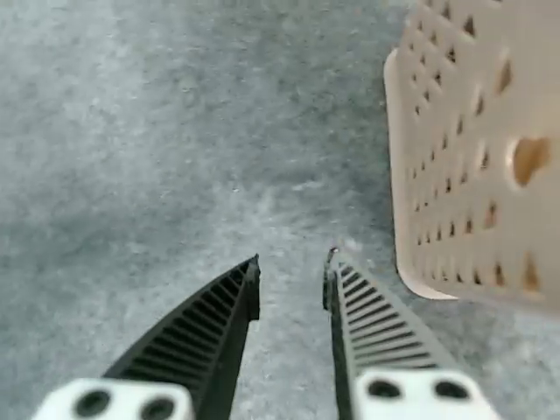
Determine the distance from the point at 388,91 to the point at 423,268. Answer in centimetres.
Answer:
9.7 centimetres
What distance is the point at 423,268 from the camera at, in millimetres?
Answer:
182 millimetres
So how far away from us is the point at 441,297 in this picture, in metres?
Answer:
0.202 metres
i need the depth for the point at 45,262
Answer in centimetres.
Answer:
22.9 centimetres
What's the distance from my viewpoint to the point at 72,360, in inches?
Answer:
8.6 inches
